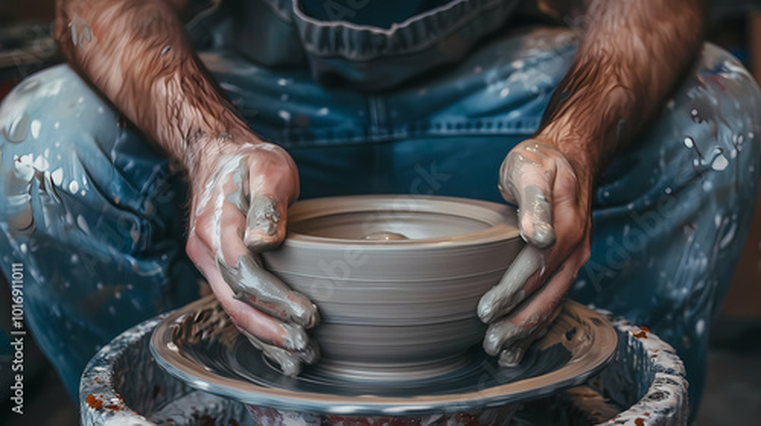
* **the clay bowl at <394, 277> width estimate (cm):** 19.0
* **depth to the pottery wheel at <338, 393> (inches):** 36.6
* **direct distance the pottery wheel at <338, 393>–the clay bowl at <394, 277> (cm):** 10.9
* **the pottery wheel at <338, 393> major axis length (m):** 0.365
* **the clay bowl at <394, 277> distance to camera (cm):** 90.3
